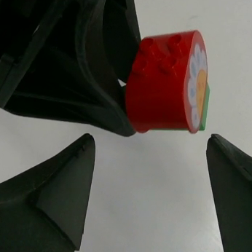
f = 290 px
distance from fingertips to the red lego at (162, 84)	3.0 cm
